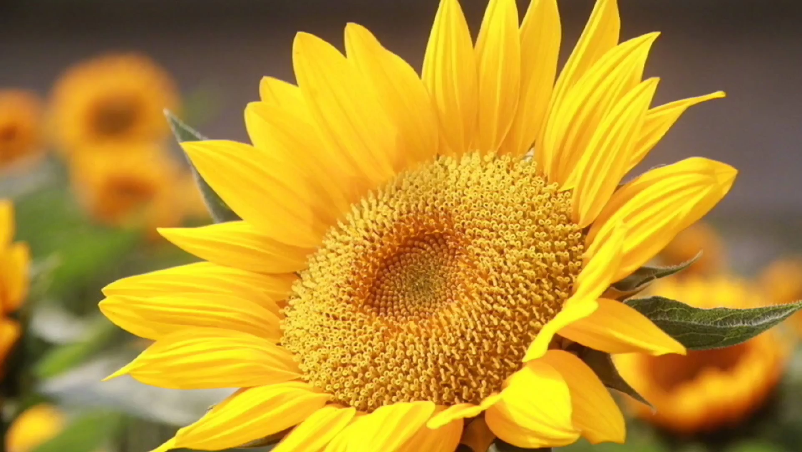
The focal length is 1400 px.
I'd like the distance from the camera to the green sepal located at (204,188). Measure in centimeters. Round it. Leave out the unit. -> 44
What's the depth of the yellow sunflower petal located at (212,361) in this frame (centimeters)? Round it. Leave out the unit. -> 39
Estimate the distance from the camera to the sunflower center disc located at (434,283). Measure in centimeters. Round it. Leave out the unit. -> 42
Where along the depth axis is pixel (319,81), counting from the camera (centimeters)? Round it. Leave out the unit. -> 41
